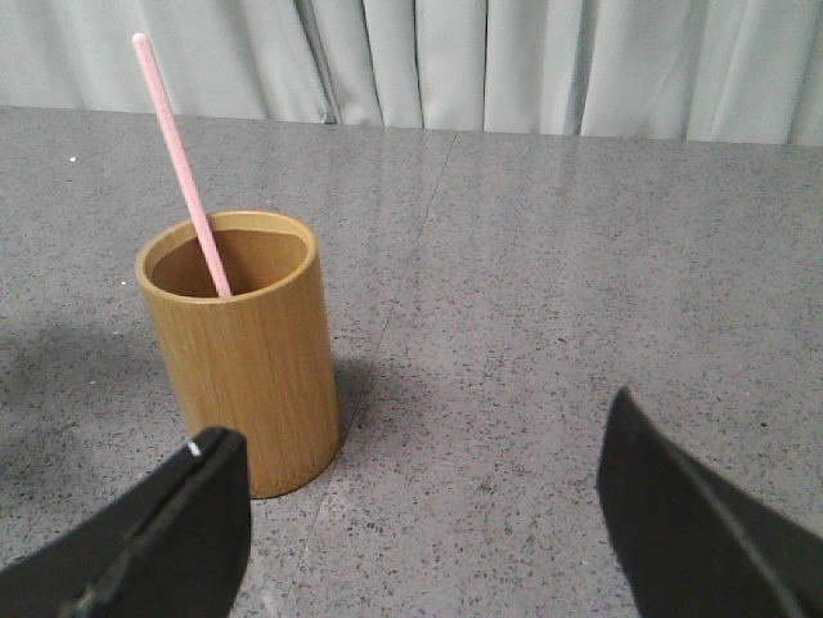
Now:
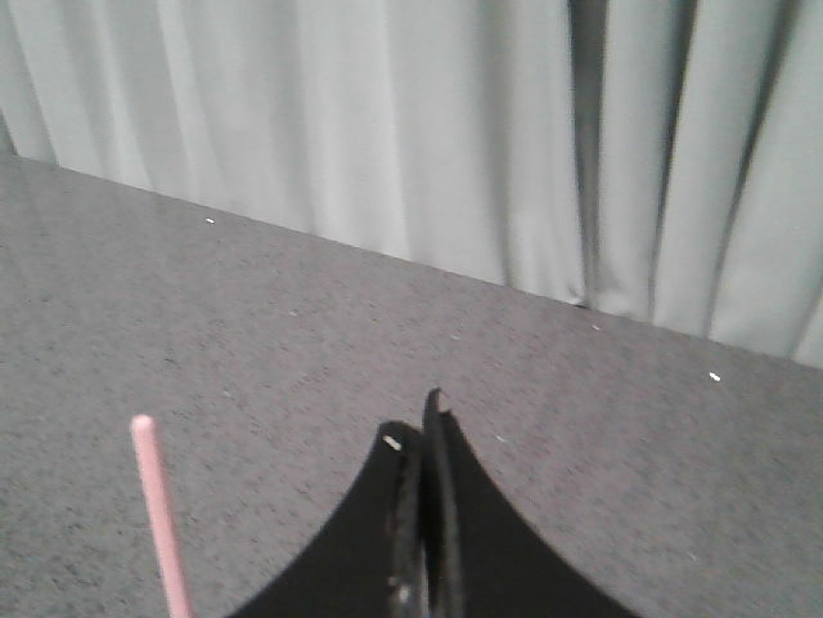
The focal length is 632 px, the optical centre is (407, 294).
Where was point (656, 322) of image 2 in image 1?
[386, 123]
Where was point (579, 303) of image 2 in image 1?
[327, 120]
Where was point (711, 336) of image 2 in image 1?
[426, 124]
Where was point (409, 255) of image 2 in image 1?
[178, 109]
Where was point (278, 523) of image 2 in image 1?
[76, 274]
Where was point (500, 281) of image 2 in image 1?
[262, 116]
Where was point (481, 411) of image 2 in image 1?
[247, 190]
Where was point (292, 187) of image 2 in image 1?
[54, 64]
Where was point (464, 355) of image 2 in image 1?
[232, 162]
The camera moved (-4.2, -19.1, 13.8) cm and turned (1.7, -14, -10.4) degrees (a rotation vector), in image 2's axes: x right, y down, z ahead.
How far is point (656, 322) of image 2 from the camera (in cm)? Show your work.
Match in image 1: (386, 123)
Lens distortion: small
Without the rotation = (386, 123) rotated by (-1.7, 14, 10.4) degrees = (572, 152)
Shift in y = 152 - 322 = -170 px
Pixels from centre = 152 - 294 = -142 px
Depth = (focal length * move down - pixels from centre * move ahead) / shift = (632 * (-19.1) - (-142) * 13.8) / (-170) = (-12071.2 - (-1959.6)) / (-170) = -10111.6 / (-170) = 59.5 cm
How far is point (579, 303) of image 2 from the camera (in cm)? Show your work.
Match in image 1: (327, 120)
Lens distortion: small
Without the rotation = (327, 120) rotated by (-1.7, 14, 10.4) degrees = (512, 142)
Shift in y = 142 - 303 = -161 px
Pixels from centre = 142 - 294 = -152 px
Depth = (focal length * move down - pixels from centre * move ahead) / shift = (632 * (-19.1) - (-152) * 13.8) / (-161) = (-12071.2 - (-2097.6)) / (-161) = -9973.6 / (-161) = 61.9 cm
